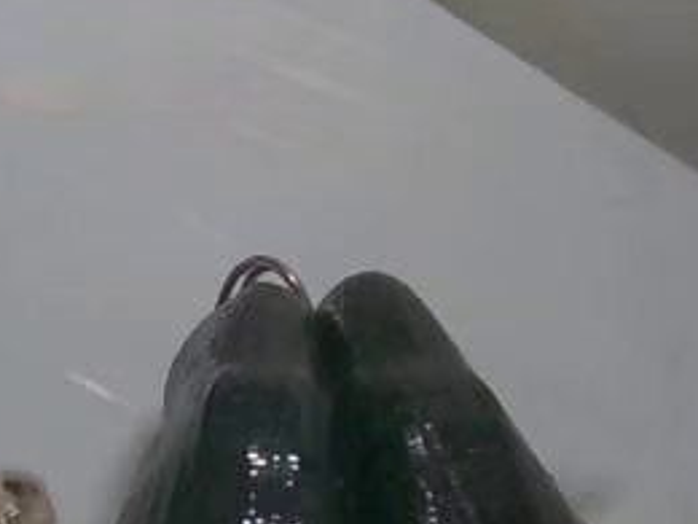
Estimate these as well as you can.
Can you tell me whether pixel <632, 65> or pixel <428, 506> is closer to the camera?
Pixel <428, 506>.
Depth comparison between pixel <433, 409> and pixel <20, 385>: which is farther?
Pixel <20, 385>.
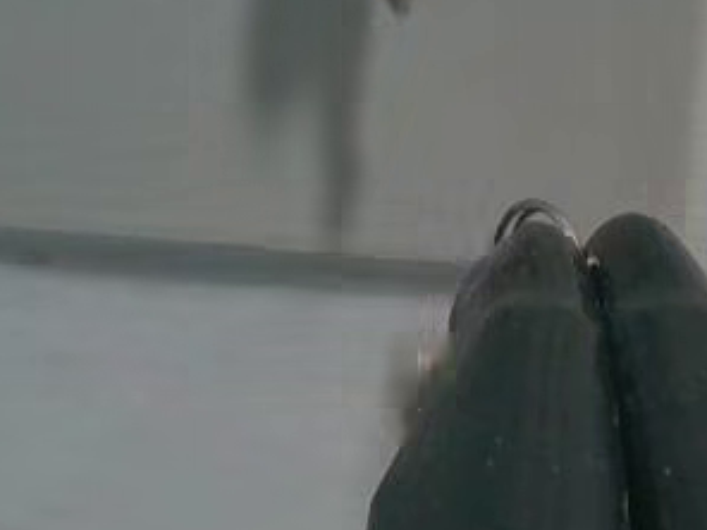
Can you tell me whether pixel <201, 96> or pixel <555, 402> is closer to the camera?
Pixel <555, 402>.
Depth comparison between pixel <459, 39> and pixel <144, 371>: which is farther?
Pixel <144, 371>.
